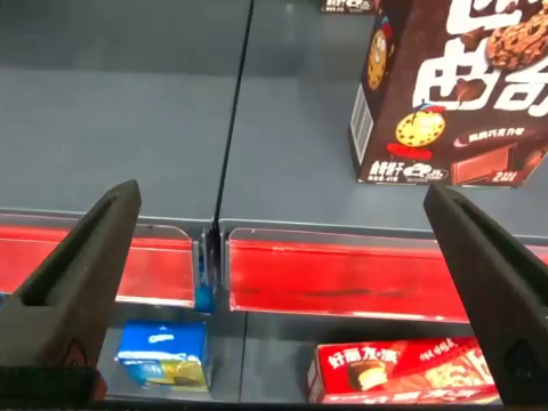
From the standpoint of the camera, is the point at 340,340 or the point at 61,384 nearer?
the point at 61,384

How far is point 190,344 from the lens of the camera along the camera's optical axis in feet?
1.348

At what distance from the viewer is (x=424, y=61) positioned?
152mm

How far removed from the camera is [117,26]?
307 mm

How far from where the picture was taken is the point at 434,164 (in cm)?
19.3

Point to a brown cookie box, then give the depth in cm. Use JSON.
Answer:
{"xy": [466, 93], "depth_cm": 16.2}

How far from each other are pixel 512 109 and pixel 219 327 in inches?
18.66

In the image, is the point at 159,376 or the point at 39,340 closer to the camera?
the point at 39,340

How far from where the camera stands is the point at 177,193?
0.197 m

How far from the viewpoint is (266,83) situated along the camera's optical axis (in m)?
0.264

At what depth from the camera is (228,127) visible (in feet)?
0.762

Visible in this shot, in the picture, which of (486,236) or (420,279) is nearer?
(486,236)

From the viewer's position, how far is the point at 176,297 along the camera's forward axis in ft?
0.642

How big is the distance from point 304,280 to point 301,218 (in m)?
0.031

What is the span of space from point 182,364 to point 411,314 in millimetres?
307

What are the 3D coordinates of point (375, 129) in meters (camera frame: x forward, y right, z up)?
(0.178, 0.048, 0.036)

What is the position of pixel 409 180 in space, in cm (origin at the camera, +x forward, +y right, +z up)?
(20.2, 7.2, 1.3)

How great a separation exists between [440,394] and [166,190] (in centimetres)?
39.7
